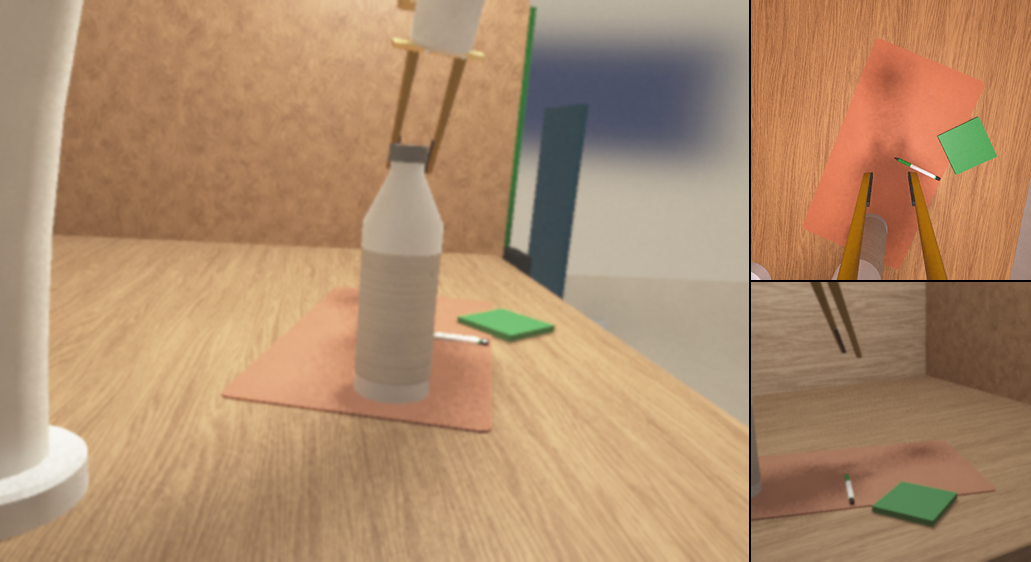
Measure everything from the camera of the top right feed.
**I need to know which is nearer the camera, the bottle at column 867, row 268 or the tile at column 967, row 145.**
the bottle

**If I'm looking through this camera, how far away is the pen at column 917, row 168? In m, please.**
0.335 metres

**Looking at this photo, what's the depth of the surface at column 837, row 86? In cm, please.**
33.8 centimetres

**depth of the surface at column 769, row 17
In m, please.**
0.332 metres

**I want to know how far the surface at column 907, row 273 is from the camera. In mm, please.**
365 millimetres

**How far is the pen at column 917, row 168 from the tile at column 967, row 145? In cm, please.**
9.9 centimetres

